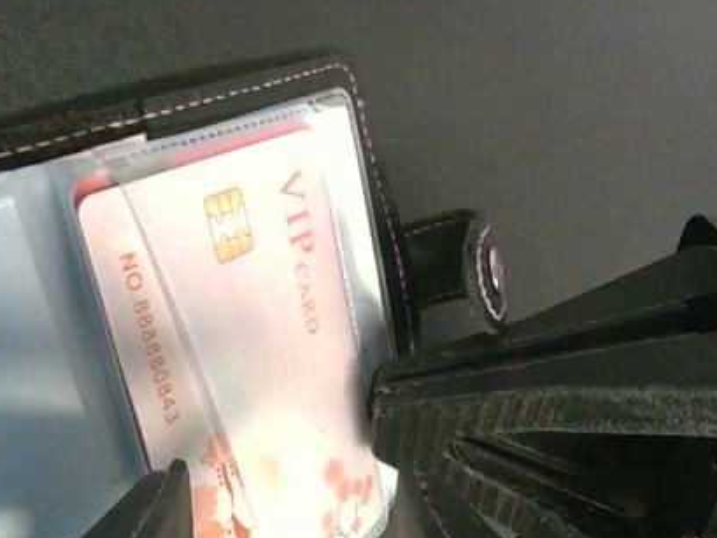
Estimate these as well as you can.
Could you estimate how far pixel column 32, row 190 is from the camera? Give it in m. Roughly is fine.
0.09 metres
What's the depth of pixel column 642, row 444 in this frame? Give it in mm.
153 millimetres
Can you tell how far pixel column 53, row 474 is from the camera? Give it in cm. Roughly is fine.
9 centimetres
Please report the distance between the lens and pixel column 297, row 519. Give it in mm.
129 millimetres
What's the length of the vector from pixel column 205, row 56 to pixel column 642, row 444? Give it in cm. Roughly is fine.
12 centimetres
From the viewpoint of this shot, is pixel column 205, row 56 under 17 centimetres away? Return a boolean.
true
